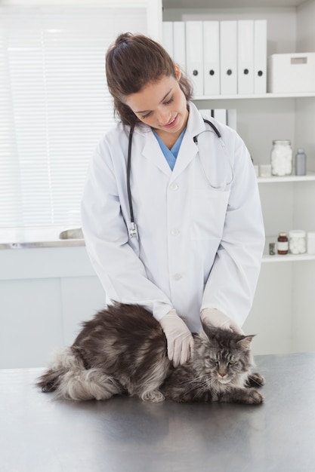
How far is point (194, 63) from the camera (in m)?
2.613
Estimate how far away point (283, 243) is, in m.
2.854
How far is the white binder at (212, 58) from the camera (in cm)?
262.9
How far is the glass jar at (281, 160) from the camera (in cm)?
279.1
